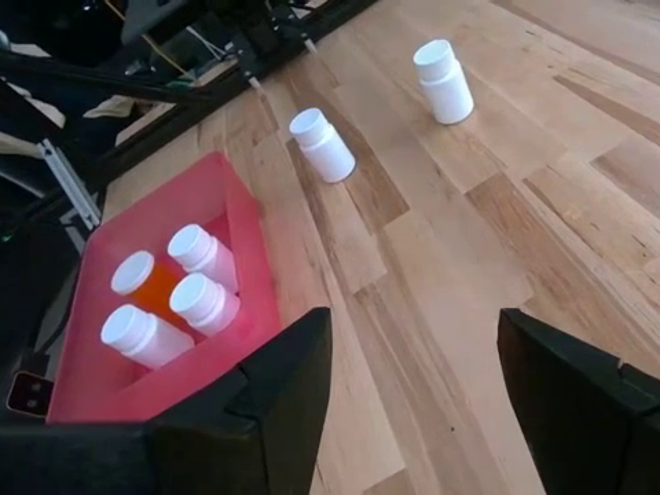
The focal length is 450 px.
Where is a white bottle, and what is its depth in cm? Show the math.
Position in the image: (146, 338)
Edge pixels: (133, 359), (158, 318)
Apparent span = sqrt((158 - 133)**2 + (359 - 318)**2) = 48 px
Real span ~ 3.8 cm
Distance from the camera = focal length * real span / apparent span = 450 * 3.8 / 48 = 35.6 cm
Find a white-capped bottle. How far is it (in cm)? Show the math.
Position in the image: (330, 157)
Edge pixels: (300, 113), (343, 177)
Apparent span = sqrt((343 - 300)**2 + (177 - 113)**2) = 77 px
Real span ~ 7.6 cm
Distance from the camera = focal length * real span / apparent span = 450 * 7.6 / 77 = 44.4 cm
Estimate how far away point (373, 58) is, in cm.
60.1
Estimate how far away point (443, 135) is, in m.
0.441
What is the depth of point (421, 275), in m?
0.354
